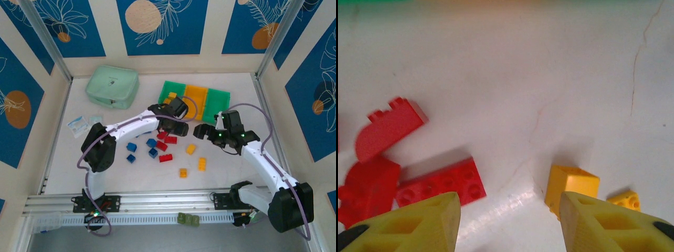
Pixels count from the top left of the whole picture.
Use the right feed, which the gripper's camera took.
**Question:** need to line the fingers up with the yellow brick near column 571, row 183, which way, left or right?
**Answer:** Right

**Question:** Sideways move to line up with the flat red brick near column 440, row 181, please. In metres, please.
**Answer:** 0.052 m to the left

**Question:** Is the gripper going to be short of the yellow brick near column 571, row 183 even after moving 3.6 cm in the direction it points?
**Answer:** Yes

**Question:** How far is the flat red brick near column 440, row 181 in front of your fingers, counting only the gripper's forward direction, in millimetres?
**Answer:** ~53 mm

